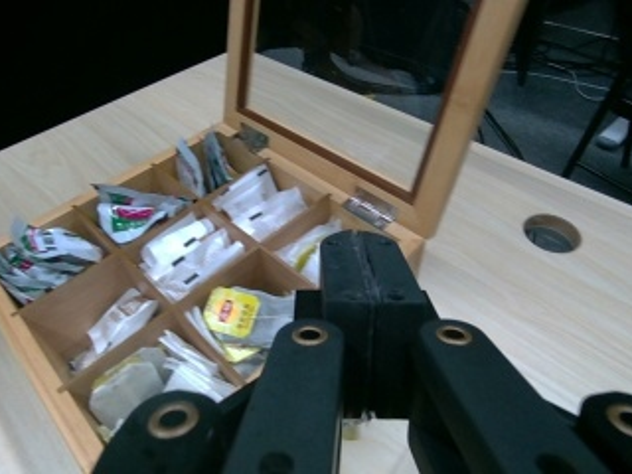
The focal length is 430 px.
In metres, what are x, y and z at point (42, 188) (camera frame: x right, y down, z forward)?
(-0.299, -0.053, 0.467)

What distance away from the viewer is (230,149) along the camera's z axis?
391 millimetres

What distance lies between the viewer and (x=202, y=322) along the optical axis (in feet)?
0.854

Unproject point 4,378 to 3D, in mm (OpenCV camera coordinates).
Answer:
(-229, 104, 314)

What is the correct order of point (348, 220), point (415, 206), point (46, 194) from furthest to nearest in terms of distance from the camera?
point (46, 194)
point (348, 220)
point (415, 206)

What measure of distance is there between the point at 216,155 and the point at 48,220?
0.136m

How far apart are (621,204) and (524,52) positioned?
138.8cm

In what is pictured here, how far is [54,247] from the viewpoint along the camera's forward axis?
297mm

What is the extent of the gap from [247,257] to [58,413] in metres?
0.134

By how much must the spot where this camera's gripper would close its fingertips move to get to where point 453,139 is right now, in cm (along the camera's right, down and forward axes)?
(7.4, -6.6, 14.6)

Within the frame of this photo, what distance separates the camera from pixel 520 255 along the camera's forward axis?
1.226ft

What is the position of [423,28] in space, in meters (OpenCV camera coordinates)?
(0.065, -0.126, 0.259)

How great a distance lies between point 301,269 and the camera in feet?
0.955

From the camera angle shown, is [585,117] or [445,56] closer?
[445,56]

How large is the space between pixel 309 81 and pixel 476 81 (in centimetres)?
13.8

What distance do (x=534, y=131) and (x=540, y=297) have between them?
1437 mm

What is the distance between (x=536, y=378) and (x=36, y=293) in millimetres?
341

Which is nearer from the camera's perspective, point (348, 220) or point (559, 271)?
point (348, 220)

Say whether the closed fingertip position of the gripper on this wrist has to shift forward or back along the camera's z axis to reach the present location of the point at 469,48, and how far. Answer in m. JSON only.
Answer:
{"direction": "forward", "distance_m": 0.124}

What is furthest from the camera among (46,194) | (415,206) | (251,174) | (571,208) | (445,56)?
(46,194)

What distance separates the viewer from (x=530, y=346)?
0.313 m

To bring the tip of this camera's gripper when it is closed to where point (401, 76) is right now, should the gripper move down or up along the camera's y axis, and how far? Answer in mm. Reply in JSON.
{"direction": "up", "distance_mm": 111}

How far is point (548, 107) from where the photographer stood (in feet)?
5.460

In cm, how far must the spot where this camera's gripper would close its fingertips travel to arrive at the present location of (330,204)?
21.6

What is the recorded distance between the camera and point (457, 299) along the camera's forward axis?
345 mm

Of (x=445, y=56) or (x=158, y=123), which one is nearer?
(x=445, y=56)

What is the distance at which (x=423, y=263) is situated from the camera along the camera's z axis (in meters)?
0.371
